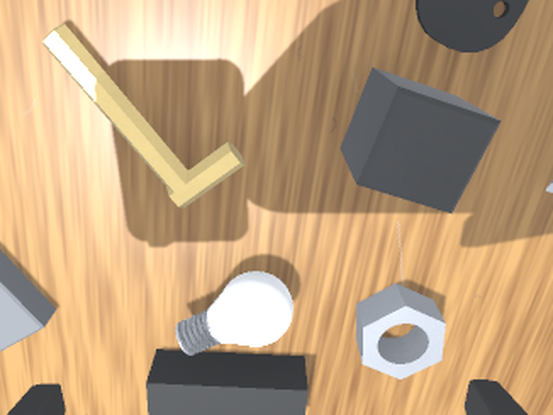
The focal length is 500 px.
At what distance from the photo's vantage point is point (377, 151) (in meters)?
0.114

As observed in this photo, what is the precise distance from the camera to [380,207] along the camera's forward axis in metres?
0.155

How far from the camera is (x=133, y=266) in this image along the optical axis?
16.1cm

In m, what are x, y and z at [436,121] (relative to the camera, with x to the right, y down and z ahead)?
(0.035, -0.019, 0.112)

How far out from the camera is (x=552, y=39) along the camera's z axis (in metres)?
0.137

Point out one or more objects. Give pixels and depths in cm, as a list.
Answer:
- bulb [240,315]: 14.4 cm
- nut [406,346]: 16.9 cm
- hex key [136,124]: 13.6 cm
- block [416,141]: 11.3 cm

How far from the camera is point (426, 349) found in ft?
0.523

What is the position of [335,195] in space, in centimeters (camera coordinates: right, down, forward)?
(1.7, -0.3, 15.3)

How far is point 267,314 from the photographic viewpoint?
0.143 meters

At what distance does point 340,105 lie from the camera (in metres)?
0.142

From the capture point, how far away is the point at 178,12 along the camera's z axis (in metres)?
0.132
